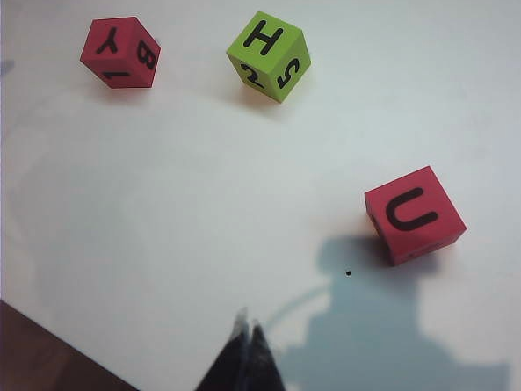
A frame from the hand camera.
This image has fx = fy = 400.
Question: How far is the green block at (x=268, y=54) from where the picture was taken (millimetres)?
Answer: 345 millimeters

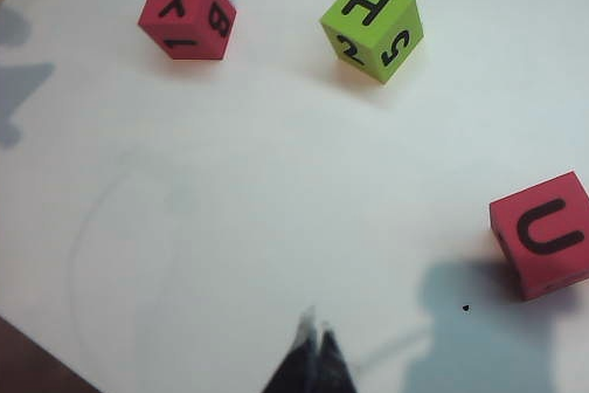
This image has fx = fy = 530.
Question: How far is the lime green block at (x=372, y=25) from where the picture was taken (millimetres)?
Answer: 370 millimeters

